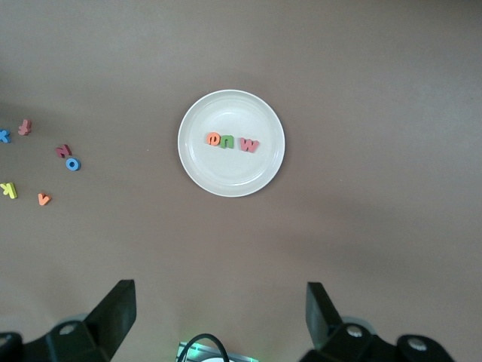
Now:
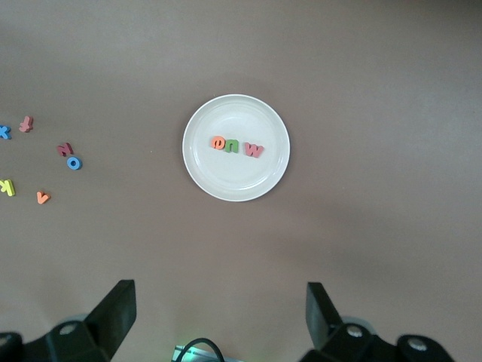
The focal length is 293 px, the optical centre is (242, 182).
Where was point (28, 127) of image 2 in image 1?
[27, 130]
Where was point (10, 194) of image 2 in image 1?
[13, 197]
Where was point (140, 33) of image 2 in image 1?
[132, 33]
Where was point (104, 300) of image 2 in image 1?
on the gripper
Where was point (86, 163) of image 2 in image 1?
[85, 164]
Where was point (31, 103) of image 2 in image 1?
[28, 107]
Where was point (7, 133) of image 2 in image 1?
[6, 136]
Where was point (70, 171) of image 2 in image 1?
[69, 172]
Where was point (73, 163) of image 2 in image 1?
[72, 164]
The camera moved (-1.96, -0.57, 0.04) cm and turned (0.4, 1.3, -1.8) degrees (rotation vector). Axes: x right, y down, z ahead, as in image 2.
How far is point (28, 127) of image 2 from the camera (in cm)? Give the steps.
Same point in image 1: (27, 130)
Lens distortion: small
Corrected for the turn = (27, 130) rotated by (-0.4, -1.3, 1.8) degrees = (19, 124)
Disparity in x = 19 - 28 = -9 px, too small to triangulate
Depth ≈ 56.1 cm
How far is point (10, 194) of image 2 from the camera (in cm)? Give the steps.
Same point in image 1: (13, 197)
Lens distortion: small
Corrected for the turn = (13, 197) rotated by (-0.4, -1.3, 1.8) degrees = (2, 192)
Disparity in x = 2 - 10 = -8 px, too small to triangulate
Depth ≈ 59.8 cm
